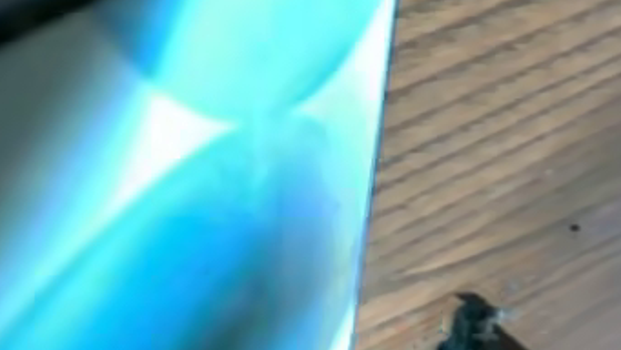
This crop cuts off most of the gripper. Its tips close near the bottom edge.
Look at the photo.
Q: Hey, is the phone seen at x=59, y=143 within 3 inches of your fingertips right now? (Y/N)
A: Y
